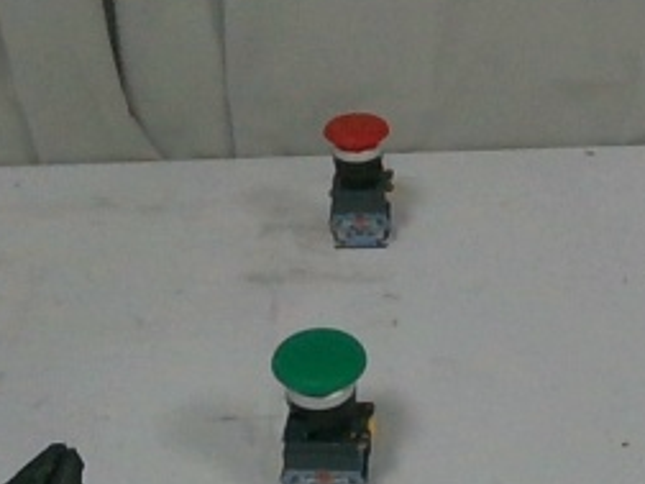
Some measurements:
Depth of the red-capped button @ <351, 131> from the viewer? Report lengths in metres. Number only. 0.578
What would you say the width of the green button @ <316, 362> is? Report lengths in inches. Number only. 1.4
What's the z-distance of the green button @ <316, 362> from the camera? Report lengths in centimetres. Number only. 40.1
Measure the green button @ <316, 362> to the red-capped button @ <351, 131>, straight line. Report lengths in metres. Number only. 0.206
